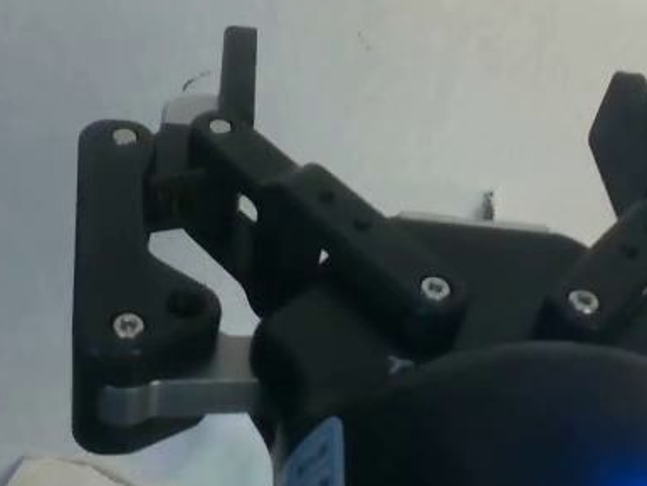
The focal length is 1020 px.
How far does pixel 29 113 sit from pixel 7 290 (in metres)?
0.114

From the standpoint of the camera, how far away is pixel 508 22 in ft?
1.458

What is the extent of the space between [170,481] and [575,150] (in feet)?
1.025

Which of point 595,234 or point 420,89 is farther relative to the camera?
point 595,234

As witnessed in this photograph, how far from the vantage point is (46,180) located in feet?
1.603

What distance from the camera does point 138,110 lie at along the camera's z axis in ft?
1.526

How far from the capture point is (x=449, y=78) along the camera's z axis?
0.461m

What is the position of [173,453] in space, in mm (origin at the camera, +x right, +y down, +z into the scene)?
(-90, 126, 616)

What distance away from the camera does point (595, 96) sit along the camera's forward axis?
1.548 ft

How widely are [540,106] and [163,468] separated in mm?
314

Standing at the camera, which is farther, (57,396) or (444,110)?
(57,396)

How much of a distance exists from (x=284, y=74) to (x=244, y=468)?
0.269 m

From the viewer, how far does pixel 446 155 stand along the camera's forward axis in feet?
1.607

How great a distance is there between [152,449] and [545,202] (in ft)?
0.909

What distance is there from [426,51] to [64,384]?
11.33 inches

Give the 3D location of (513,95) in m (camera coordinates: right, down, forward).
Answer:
(0.087, -0.068, 0.469)

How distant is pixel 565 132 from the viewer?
48.4 cm

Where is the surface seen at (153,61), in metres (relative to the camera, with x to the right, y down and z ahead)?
(-0.075, -0.080, 0.448)

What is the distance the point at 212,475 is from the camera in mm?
620

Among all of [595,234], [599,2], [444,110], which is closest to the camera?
[599,2]

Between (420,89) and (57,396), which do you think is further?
(57,396)

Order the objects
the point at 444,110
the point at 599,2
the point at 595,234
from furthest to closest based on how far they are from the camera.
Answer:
the point at 595,234
the point at 444,110
the point at 599,2

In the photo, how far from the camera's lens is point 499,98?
1.542 feet
